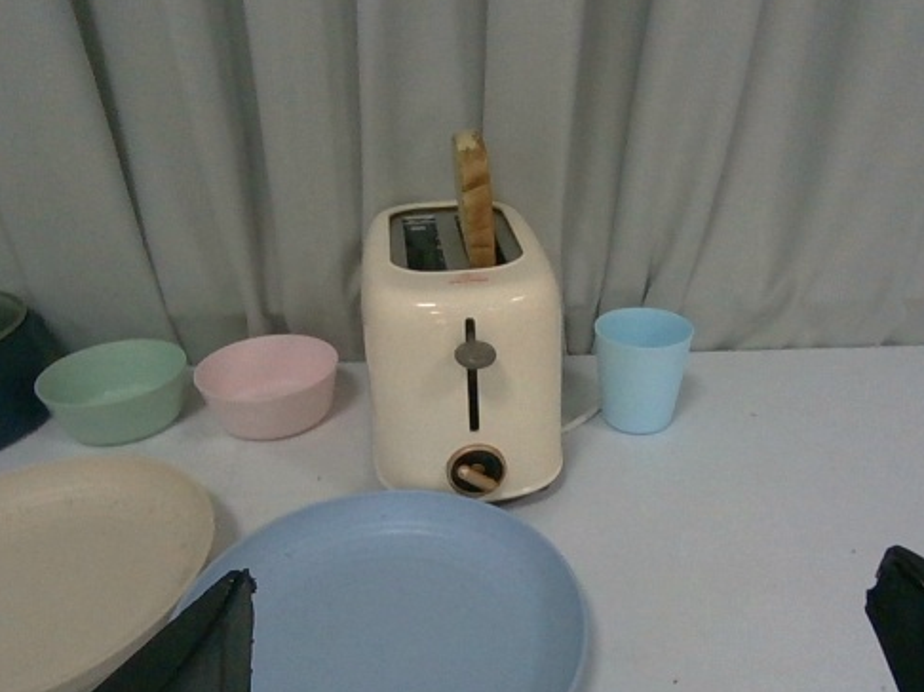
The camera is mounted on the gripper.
How far should you strafe to line up with the light blue plate @ (421, 622) (centimetres)?
left: 3.8 cm
How far ahead along the tool axis is the light blue plate @ (421, 622) from the TCP (centimetres)?
24.2 cm
vertical distance from gripper axis to the light blue plate @ (421, 622) (gripper frame) (centimetres)?
down: 26.1 cm
